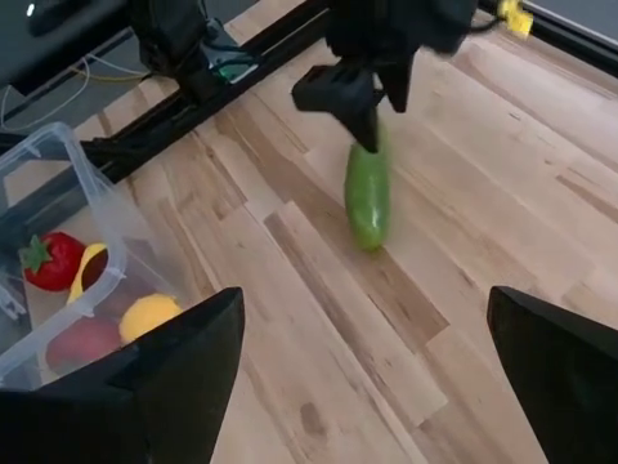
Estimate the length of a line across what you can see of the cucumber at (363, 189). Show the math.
Actual size ≈ 4.6 cm
Edges: (344, 189), (389, 189)
Apparent size = 389 - 344 = 45 px
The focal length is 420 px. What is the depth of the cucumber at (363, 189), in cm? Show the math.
Depth = focal length * actual size / apparent size = 420 * 4.6 / 45 = 42.9 cm
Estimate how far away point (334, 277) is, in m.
0.44
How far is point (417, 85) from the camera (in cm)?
53.5
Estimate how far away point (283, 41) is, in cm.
63.4
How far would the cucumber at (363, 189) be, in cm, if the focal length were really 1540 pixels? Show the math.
Depth = focal length * actual size / apparent size = 1540 * 4.6 / 45 = 157.4 cm
